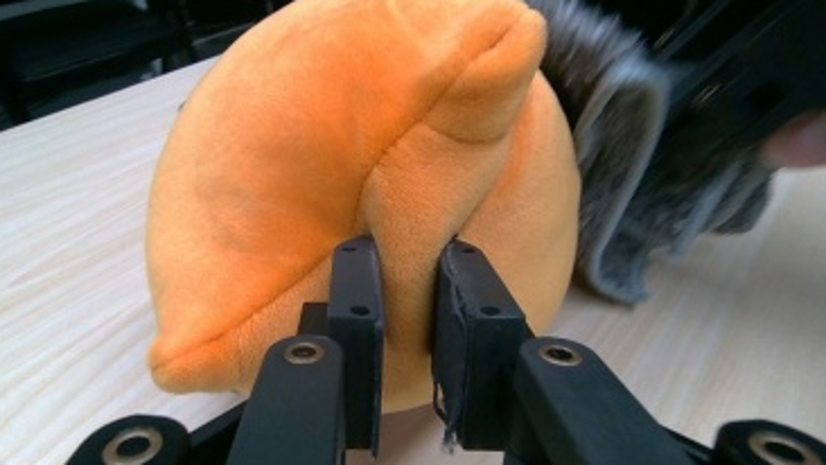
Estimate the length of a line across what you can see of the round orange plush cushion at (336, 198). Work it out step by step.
Actual span ~ 10.6 cm
Edge pixels: (150, 198), (576, 198)
Apparent span = 576 - 150 = 426 px
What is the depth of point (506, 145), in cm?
10.0
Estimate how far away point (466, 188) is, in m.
0.097
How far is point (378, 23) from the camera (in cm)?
9.5
